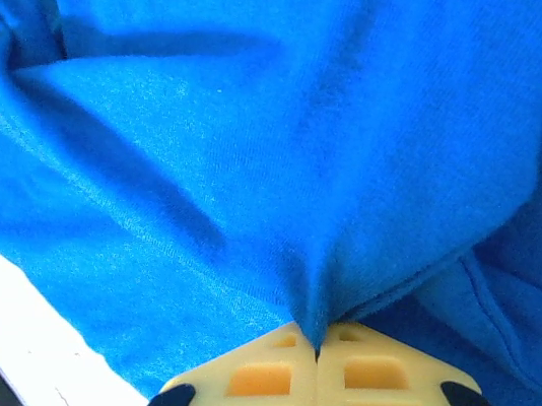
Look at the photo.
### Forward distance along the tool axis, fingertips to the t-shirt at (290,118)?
Estimated 0.5 centimeters.

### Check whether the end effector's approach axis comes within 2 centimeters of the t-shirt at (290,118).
no

